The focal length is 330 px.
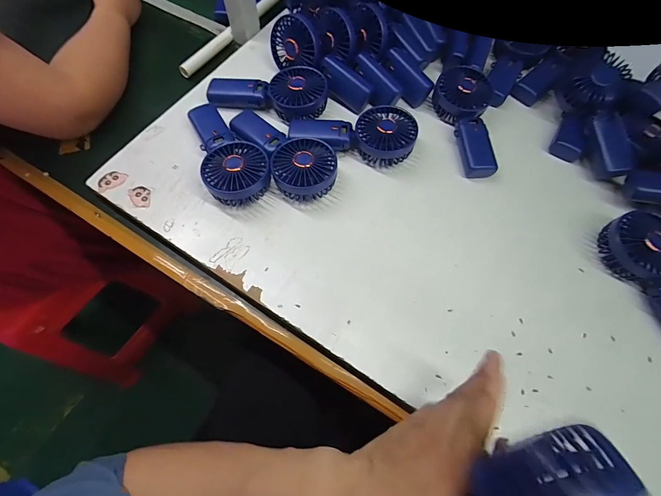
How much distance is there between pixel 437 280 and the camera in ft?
1.368

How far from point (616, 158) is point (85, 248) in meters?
0.870

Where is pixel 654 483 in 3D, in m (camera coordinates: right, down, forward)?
(0.344, 0.250, 0.349)

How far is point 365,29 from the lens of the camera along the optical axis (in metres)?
0.518

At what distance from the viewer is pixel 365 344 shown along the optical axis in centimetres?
38.0

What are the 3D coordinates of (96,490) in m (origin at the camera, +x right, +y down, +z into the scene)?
(-0.175, 0.182, 0.246)

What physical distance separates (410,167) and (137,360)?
99.0cm

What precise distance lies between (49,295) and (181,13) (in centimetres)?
65.4

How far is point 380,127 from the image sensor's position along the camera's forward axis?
0.460m

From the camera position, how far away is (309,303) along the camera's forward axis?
0.394 metres

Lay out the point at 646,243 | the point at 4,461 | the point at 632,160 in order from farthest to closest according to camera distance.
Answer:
the point at 4,461
the point at 632,160
the point at 646,243

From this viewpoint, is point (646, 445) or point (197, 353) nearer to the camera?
point (646, 445)

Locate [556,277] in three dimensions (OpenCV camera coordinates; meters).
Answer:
(0.295, 0.039, 0.429)

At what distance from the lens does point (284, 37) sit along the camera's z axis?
20.08 inches

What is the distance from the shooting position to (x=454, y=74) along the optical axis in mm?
510

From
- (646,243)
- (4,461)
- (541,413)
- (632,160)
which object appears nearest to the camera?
(541,413)

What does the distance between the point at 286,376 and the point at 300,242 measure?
24.2 cm

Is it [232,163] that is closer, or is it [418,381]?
[418,381]

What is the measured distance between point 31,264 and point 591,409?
92.9cm

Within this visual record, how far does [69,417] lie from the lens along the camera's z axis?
106.4cm

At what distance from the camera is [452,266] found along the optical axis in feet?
1.403
